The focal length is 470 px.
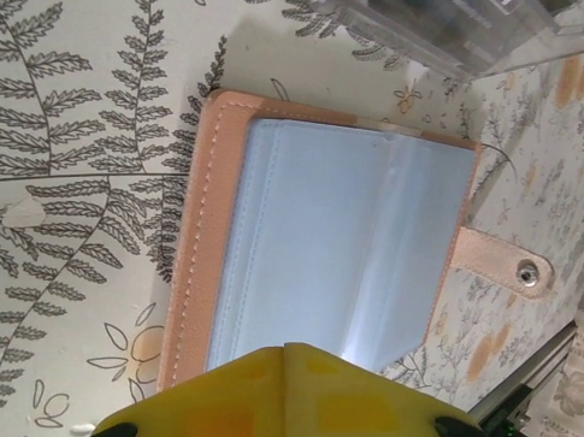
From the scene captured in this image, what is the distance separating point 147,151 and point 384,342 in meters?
0.13

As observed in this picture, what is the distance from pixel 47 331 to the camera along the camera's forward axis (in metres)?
0.10

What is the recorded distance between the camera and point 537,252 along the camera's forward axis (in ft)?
1.25

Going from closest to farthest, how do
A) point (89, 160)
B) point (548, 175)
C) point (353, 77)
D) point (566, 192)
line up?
point (89, 160), point (353, 77), point (548, 175), point (566, 192)

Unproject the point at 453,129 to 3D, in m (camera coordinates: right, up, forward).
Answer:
(0.071, 0.039, 0.207)

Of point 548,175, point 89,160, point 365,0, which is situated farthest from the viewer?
point 548,175

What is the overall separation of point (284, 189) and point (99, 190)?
4.7 cm

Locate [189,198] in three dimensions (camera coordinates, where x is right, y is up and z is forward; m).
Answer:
(-0.024, 0.005, 0.108)

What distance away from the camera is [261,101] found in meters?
0.11

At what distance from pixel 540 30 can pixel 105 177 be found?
0.462 ft

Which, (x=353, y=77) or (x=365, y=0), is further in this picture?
(x=353, y=77)

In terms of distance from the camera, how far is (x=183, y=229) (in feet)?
0.36

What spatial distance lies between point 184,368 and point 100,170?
0.06m

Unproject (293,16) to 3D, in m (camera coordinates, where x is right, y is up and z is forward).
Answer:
(0.000, 0.053, 0.120)

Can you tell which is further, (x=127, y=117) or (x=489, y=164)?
(x=489, y=164)

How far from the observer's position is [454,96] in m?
0.20

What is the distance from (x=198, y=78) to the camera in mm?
106

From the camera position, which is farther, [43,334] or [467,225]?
[467,225]

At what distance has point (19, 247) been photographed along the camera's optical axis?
89 mm

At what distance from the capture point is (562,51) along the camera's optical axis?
16.3cm

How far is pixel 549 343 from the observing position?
56.4 cm

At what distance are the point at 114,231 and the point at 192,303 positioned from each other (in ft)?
0.09

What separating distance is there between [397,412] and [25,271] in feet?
0.24
